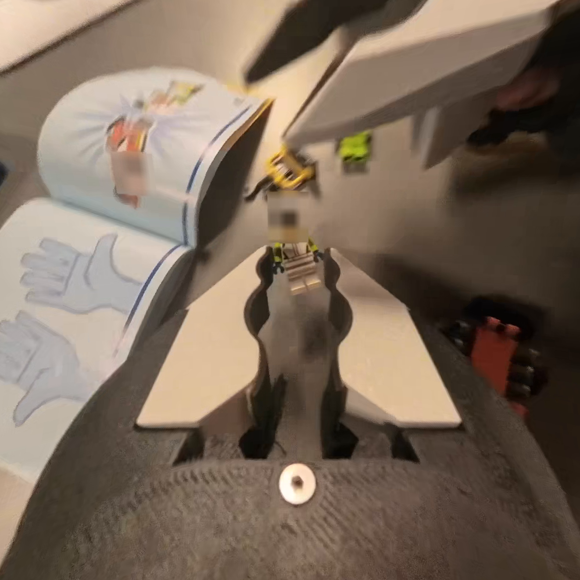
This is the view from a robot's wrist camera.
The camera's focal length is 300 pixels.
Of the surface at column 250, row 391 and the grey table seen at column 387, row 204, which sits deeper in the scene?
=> the grey table seen at column 387, row 204
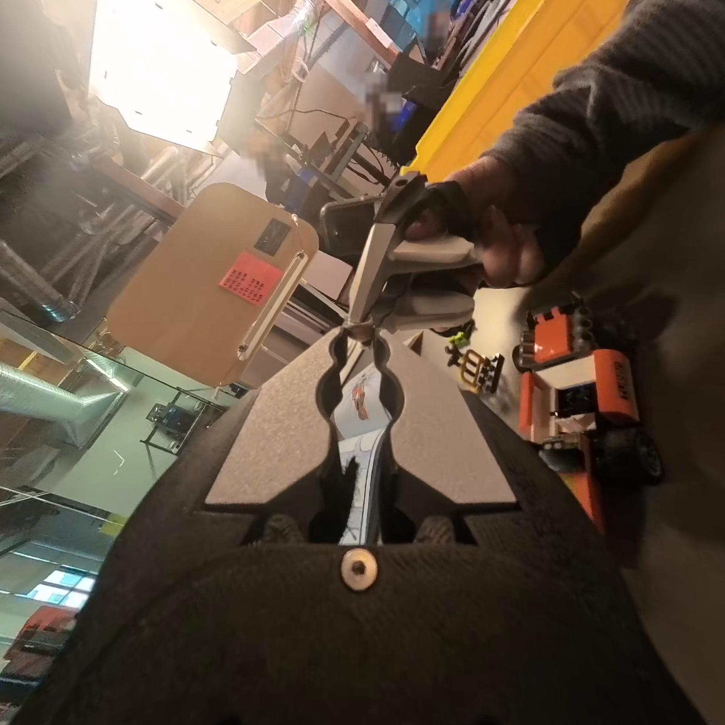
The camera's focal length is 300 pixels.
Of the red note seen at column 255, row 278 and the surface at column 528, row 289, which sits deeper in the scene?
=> the red note seen at column 255, row 278
